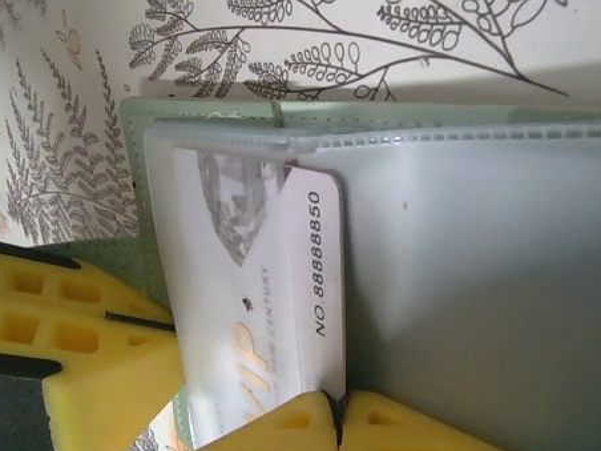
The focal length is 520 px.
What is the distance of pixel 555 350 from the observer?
0.209 ft

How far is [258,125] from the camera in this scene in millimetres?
100

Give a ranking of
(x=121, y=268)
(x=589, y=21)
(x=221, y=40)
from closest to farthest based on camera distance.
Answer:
1. (x=589, y=21)
2. (x=221, y=40)
3. (x=121, y=268)

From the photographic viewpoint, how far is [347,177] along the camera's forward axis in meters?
0.081

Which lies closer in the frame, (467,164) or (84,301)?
(467,164)

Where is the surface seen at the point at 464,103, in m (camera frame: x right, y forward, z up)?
(0.023, 0.072, 0.017)

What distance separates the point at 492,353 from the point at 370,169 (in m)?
0.032

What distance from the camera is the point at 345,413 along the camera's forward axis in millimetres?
82

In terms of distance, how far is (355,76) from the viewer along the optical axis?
0.279 feet

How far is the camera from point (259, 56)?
10.1 cm

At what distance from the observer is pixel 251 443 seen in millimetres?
73

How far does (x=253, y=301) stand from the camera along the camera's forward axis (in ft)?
0.345

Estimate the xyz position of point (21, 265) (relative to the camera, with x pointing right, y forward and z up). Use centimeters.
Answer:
(-7.2, 13.8, -1.0)

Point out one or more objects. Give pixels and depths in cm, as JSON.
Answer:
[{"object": "sleeve", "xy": [500, 302], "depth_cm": 6.8}, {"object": "grey card", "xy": [254, 262], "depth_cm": 10.1}]

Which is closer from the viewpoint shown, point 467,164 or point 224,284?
point 467,164

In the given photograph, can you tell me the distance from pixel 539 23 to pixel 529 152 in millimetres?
16

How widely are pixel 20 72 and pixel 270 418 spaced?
181mm

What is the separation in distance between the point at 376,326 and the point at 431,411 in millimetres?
16
